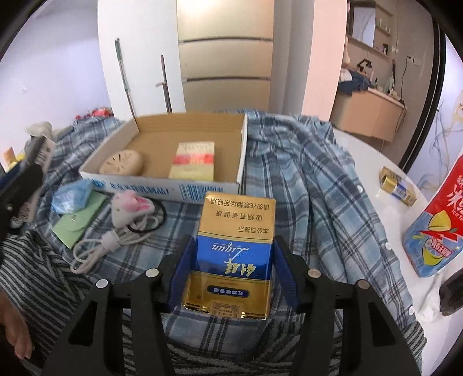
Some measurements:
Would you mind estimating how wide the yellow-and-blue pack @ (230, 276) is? Probably around 5.0 cm.
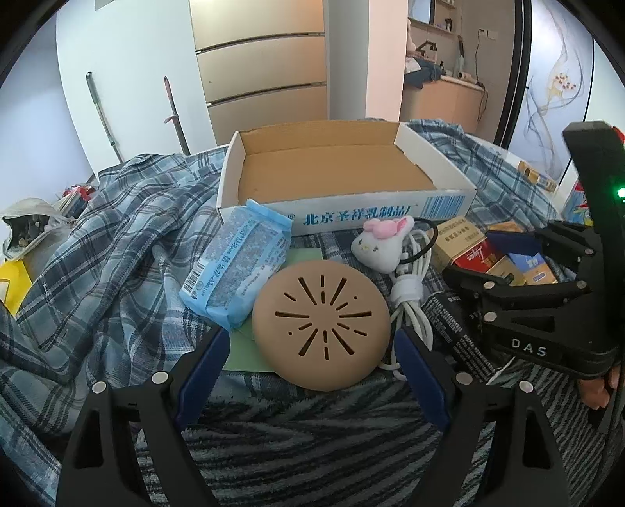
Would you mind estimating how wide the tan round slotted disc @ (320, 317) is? Probably around 7.8 cm.
